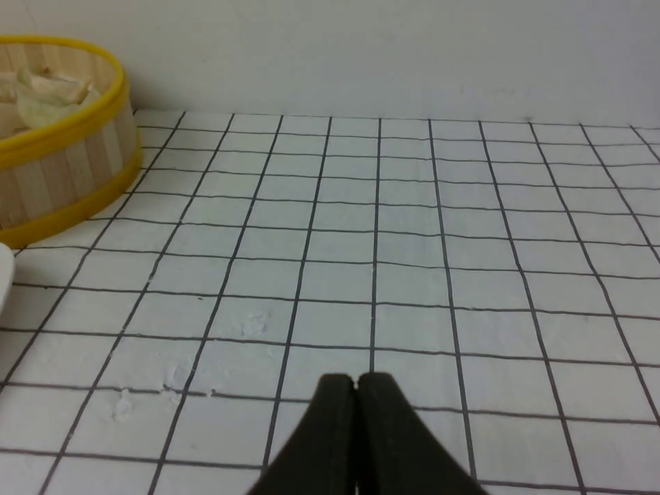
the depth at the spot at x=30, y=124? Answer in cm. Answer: 49.7 centimeters.
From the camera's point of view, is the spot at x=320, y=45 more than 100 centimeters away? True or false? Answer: false
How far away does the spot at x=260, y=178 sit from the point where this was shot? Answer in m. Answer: It's 0.508 meters away.
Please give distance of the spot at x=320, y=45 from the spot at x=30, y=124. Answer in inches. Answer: It's about 10.1 inches.
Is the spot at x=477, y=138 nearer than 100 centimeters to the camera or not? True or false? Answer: true
